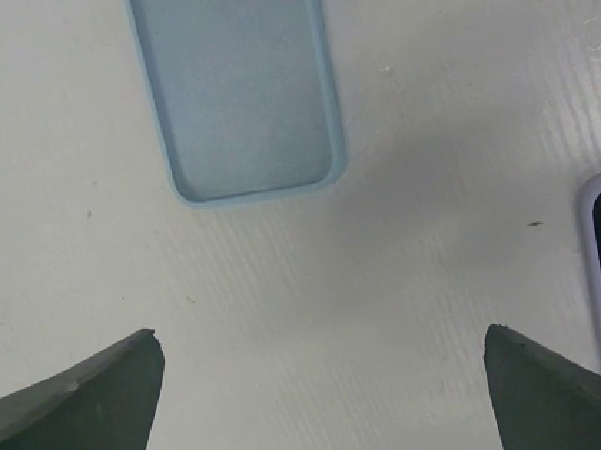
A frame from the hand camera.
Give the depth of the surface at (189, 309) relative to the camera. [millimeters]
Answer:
276 mm
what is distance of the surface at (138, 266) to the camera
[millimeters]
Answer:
282 mm
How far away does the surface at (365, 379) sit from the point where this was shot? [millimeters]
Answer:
250 mm
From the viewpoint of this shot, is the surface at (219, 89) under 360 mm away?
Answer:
yes
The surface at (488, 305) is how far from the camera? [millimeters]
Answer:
224 mm
